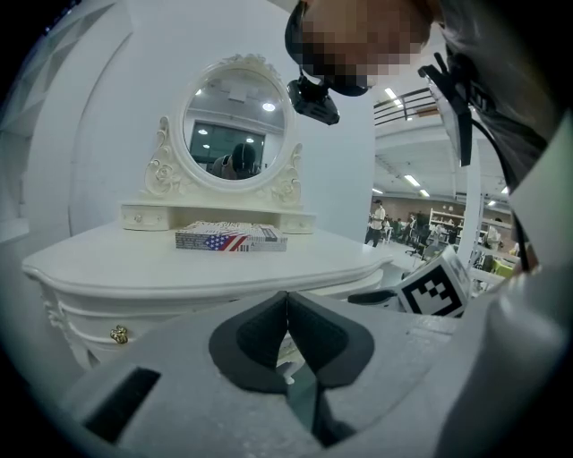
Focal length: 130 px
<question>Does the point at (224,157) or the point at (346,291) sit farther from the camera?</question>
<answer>point at (224,157)</answer>
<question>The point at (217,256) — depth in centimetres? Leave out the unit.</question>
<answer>25.1</answer>
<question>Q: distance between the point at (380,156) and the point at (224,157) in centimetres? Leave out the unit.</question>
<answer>414.5</answer>
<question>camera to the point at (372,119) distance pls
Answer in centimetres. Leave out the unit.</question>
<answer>87.1</answer>
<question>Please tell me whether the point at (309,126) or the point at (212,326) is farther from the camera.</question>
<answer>point at (309,126)</answer>
